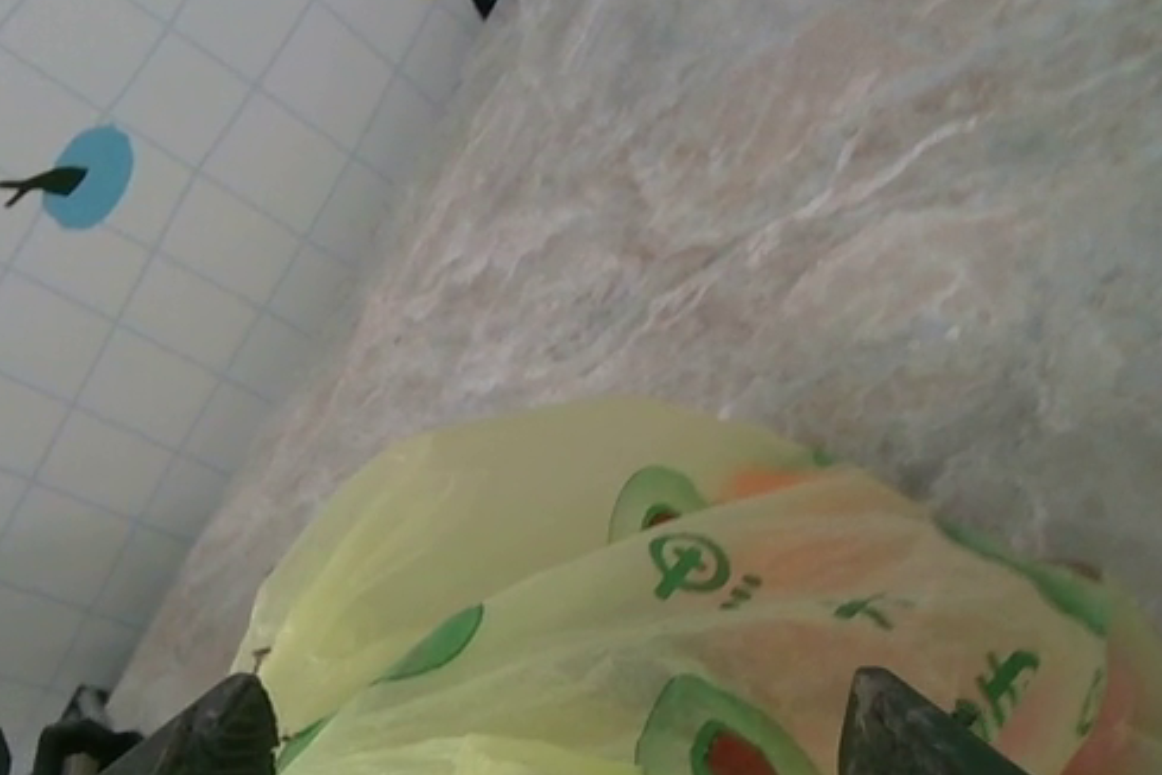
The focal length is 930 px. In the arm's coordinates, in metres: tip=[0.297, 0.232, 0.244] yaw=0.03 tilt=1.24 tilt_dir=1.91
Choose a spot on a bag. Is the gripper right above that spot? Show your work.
Bag: pixel (561, 647)
Where the gripper would land: below the picture
Gap right in the picture ≈ -0.042 m
Gap up in the picture ≈ 0.035 m
Picture right, in the arm's axes = (cos(yaw), sin(yaw)) = (cos(0.03), sin(0.03)) = (1.000, 0.030)
Picture up, in the arm's axes = (-sin(yaw), cos(yaw)) = (-0.030, 1.000)
Move = gap right × picture right + gap up × picture up = -0.042 × (1.000, 0.030) + 0.035 × (-0.030, 1.000) = (-0.043, 0.034) m
New position = tip + move = (0.297, 0.232) + (-0.043, 0.034) = (0.254, 0.266) m
Length of the move = √((-0.043)² + 0.034²) = 0.055 m
Lined up (within 0.02 m)? 0.055 ≥ 0.02, so no
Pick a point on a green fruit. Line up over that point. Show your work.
Green fruit: pixel (657, 498)
Where the gripper would land: below the picture
Gap right in the picture ≈ -0.061 m
Gap up in the picture ≈ 0.103 m
Picture right, in the arm's axes = (cos(yaw), sin(yaw)) = (cos(0.03), sin(0.03)) = (1.000, 0.030)
Picture up, in the arm's axes = (-sin(yaw), cos(yaw)) = (-0.030, 1.000)
Move = gap right × picture right + gap up × picture up = -0.061 × (1.000, 0.030) + 0.103 × (-0.030, 1.000) = (-0.064, 0.101) m
New position = tip + move = (0.297, 0.232) + (-0.064, 0.101) = (0.233, 0.333) m
Length of the move = √((-0.064)² + 0.101²) = 0.120 m
Lined up already (within 0.02 m)? 0.120 ≥ 0.02, so no
